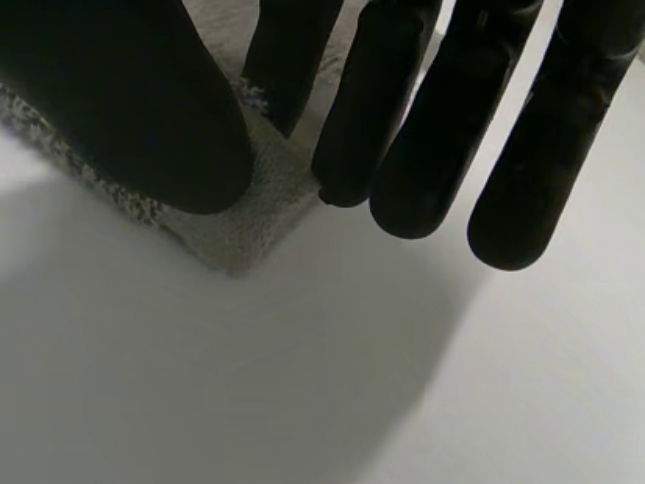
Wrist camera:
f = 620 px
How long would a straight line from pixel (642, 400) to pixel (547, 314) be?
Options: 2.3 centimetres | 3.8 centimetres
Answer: 3.8 centimetres
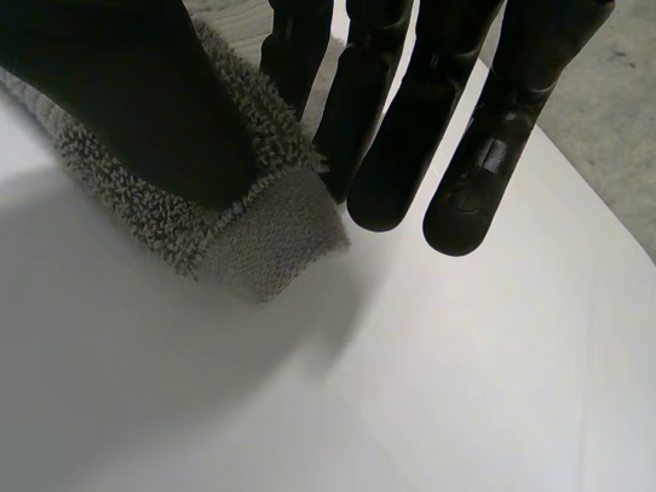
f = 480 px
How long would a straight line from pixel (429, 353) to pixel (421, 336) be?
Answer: 0.7 centimetres.
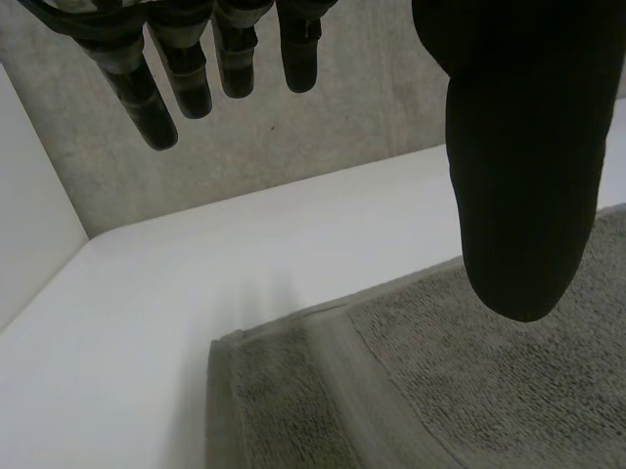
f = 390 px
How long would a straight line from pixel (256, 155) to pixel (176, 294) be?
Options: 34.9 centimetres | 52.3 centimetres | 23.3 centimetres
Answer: 34.9 centimetres
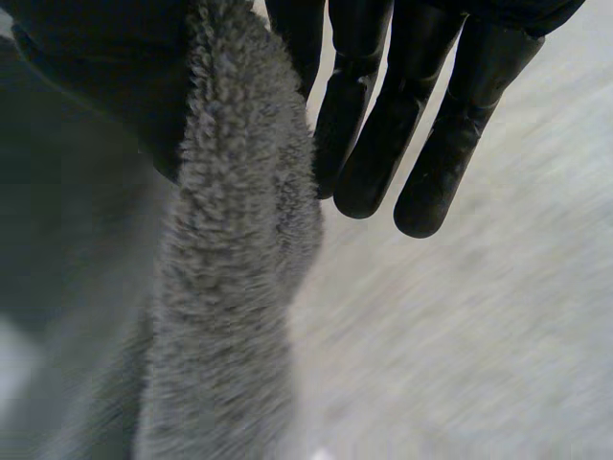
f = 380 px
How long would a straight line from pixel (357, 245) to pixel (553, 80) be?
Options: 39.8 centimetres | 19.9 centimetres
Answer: 39.8 centimetres
